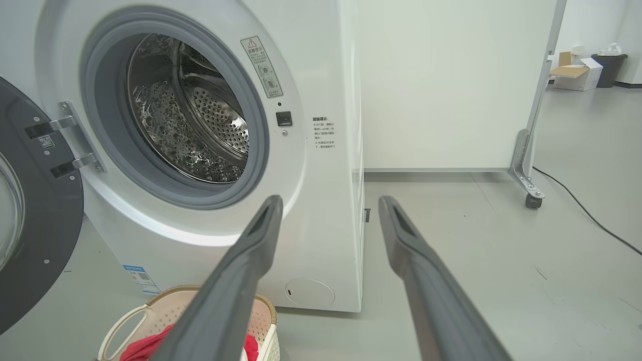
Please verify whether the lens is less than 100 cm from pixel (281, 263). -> yep
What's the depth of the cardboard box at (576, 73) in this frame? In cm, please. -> about 211.9 cm
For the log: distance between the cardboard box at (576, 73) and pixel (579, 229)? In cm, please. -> about 236.7 cm
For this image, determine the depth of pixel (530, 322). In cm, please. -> about 51.2 cm
